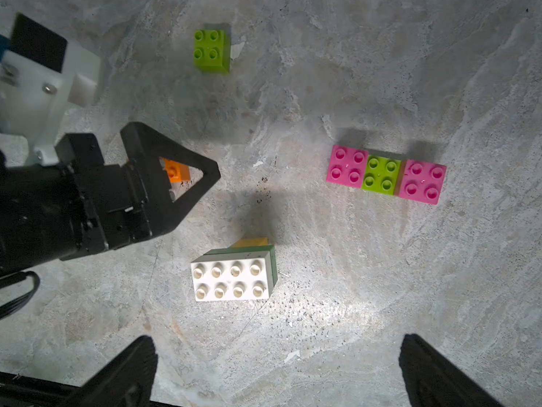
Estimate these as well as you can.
Prompt: 5.2 centimetres of clearance, enough for the lime-green square brick @ (213, 43)?
Response: Yep

Prompt: Tell me the distance from the viewpoint to the lime-green square brick @ (213, 43). (Unit: centimeters)
Response: Looks like 24.2 centimetres.

